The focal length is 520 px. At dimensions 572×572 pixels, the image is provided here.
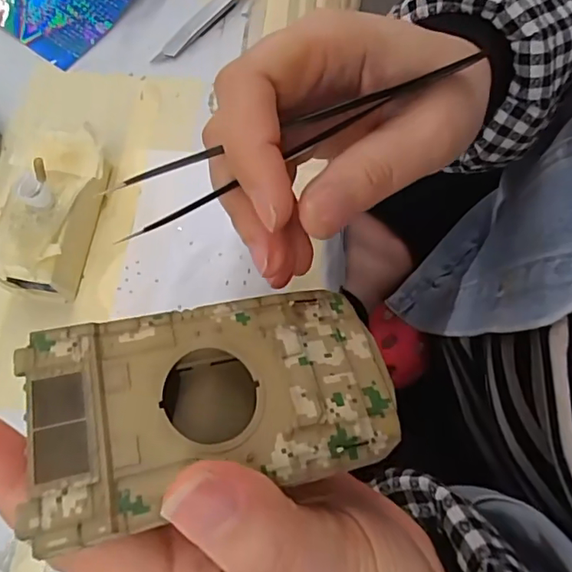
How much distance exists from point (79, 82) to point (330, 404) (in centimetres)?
25.4

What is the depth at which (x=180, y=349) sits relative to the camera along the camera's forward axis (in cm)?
14.6

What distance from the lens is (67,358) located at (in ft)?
0.444

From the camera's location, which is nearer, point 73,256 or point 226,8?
point 73,256

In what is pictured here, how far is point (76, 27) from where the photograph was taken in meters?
0.307

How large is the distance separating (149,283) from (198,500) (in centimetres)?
16.5

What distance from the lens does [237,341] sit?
151 mm

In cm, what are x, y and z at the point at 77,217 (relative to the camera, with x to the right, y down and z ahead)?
(-10.2, -3.4, 24.7)

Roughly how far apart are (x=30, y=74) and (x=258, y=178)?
0.795 feet

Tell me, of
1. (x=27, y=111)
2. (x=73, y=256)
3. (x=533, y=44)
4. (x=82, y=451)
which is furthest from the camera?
(x=27, y=111)

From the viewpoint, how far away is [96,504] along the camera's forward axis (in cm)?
12.3

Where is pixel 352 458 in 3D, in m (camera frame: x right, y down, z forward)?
(0.016, 0.043, 0.145)

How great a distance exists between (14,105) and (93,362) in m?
0.234

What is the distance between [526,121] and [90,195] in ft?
0.673

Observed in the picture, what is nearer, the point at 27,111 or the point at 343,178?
the point at 343,178

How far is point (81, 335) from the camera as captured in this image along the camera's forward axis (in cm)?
13.9

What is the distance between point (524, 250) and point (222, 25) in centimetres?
21.9

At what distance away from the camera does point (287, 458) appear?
0.459 ft

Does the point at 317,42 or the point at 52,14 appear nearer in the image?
the point at 317,42

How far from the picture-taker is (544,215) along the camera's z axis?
0.251 m

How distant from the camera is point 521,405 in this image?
31.1 centimetres

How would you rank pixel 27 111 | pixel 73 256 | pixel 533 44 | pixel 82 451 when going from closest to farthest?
pixel 82 451, pixel 533 44, pixel 73 256, pixel 27 111

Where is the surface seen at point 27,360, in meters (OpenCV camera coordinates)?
(-0.066, 0.018, 0.133)
